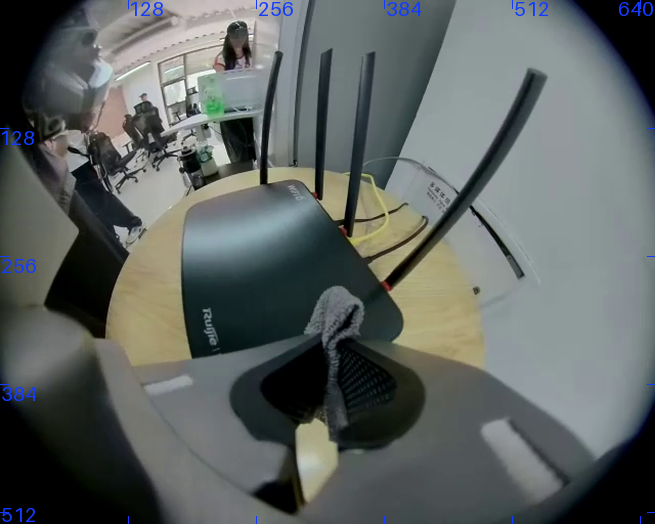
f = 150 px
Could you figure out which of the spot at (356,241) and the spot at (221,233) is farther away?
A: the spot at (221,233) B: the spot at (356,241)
B
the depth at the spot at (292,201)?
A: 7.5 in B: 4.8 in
A
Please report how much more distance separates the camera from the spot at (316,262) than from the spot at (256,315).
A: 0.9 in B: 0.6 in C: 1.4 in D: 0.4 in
C
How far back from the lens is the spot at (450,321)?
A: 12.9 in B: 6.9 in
B
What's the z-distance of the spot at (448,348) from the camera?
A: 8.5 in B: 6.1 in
B
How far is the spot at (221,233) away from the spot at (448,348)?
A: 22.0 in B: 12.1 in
B
